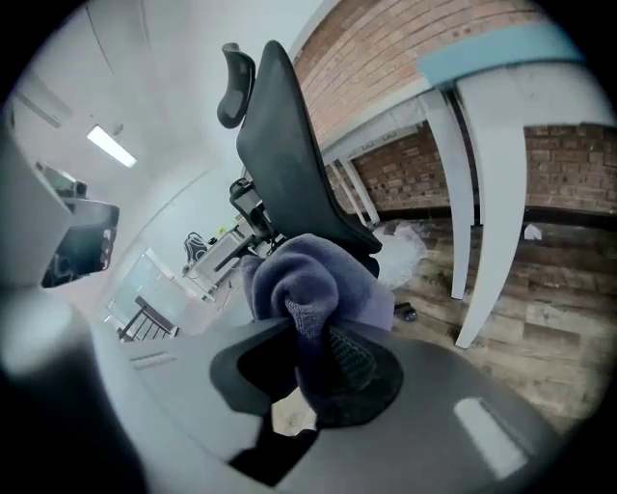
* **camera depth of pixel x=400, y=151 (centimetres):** 72
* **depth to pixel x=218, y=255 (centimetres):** 308
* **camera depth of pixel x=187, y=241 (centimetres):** 210
